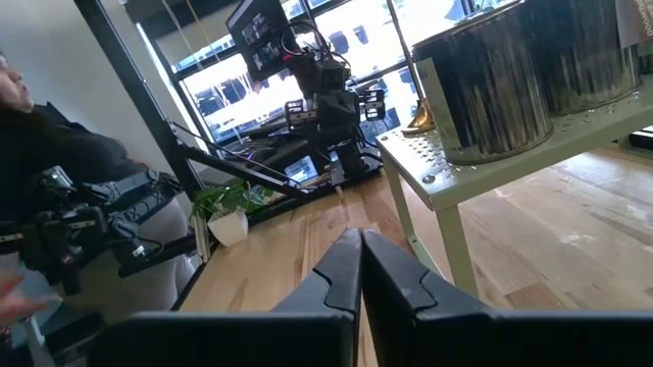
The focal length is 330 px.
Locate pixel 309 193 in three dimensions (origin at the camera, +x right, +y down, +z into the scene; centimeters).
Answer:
(-5.6, 2.3, 77.8)

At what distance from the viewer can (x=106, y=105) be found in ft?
10.467

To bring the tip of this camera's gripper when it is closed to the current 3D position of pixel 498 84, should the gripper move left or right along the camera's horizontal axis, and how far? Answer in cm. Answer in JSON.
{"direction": "right", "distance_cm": 9.6}

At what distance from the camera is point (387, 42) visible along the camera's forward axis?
3476 millimetres

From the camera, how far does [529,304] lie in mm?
294

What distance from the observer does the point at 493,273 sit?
0.344 metres

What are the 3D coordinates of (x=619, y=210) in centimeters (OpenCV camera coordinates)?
(30.8, 2.9, 35.2)

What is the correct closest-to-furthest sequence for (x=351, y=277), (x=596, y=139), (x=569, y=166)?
1. (x=351, y=277)
2. (x=596, y=139)
3. (x=569, y=166)

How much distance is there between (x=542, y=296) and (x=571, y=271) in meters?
0.040

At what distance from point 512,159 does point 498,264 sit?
179 mm

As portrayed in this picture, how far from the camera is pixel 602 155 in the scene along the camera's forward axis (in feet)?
1.507

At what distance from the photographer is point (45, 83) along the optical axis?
283.1cm

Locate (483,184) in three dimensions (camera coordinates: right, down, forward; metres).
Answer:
(0.097, 0.001, 0.215)

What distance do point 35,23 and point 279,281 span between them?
12.340ft

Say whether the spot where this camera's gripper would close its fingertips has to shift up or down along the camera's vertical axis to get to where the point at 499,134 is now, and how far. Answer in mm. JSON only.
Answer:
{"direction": "up", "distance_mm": 51}

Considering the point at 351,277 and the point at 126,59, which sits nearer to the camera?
the point at 351,277

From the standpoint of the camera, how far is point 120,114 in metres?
3.260

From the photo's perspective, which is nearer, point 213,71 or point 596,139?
point 596,139

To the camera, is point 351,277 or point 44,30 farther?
point 44,30

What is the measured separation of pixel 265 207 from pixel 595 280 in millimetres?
643

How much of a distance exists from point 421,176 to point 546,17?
137 mm

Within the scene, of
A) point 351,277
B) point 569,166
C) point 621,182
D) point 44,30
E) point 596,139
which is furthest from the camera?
point 44,30

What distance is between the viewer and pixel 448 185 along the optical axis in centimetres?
22.1

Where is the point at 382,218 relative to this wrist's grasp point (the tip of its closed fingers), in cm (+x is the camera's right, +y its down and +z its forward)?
(7.1, 4.1, 44.6)

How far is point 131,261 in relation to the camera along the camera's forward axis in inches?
32.36

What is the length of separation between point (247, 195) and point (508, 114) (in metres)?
0.564

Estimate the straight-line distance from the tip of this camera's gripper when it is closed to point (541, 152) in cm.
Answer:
16.4
